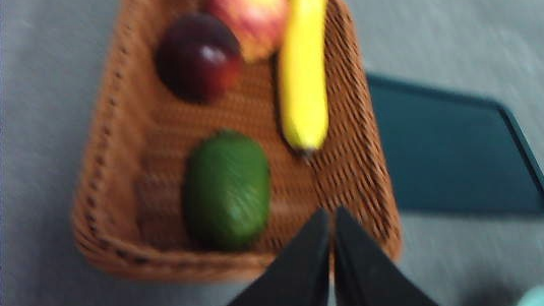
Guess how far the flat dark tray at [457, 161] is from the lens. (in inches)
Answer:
19.0 in
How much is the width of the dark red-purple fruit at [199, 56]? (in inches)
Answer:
2.3 in
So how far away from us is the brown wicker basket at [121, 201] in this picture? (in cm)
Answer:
27.2 cm
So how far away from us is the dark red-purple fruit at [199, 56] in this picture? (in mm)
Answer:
326 mm
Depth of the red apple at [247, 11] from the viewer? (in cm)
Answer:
36.3 cm
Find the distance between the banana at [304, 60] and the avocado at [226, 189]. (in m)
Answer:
0.150 m
